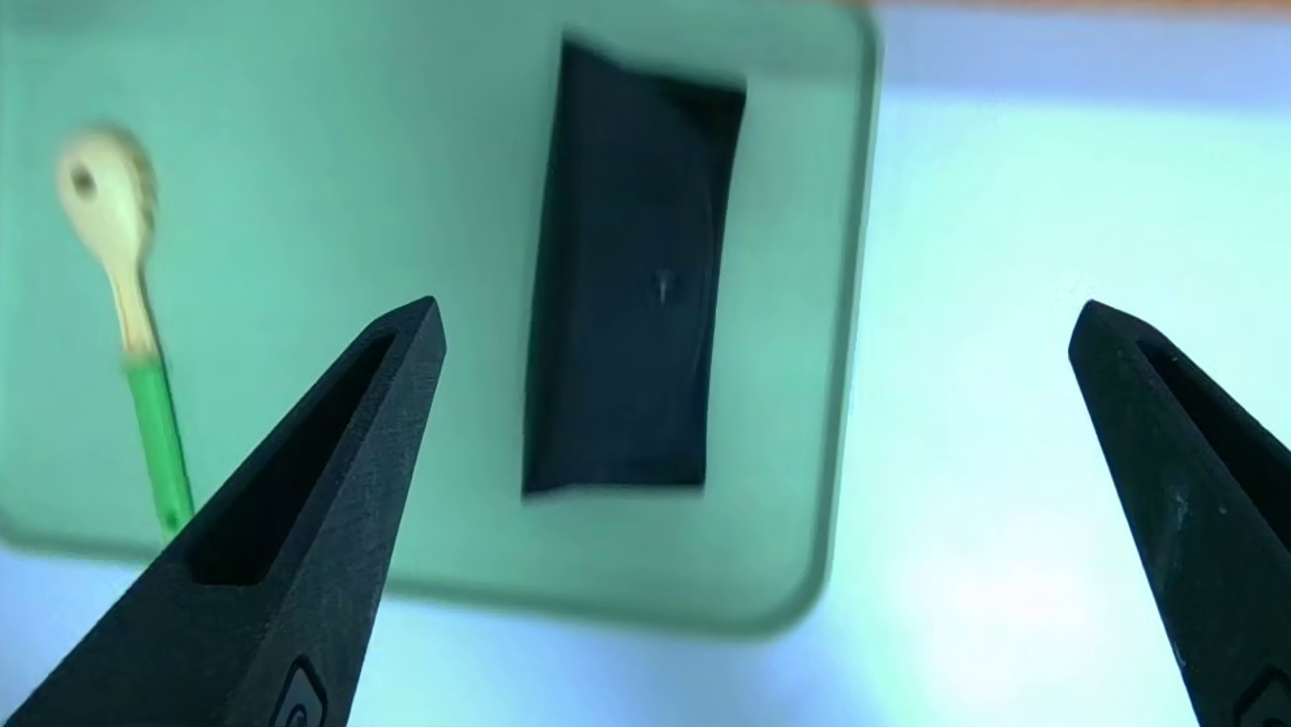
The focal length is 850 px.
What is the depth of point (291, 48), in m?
0.354
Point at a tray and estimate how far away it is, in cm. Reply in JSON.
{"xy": [324, 76], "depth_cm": 35.4}
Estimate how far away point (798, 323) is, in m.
0.342
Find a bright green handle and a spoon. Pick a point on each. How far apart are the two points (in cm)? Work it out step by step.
Bright green handle: at (149, 385), depth ≈ 35.9 cm
Spoon: at (103, 174), depth ≈ 34.3 cm
Difference in the image plane ≈ 8.7 cm
Depth difference = 35.9 - 34.3 = 1.6 cm
Straight-line distance = √(difference in the image plane² + depth difference²) = √(8.7² + 1.6²) = 8.8 cm
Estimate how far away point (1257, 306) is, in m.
0.327
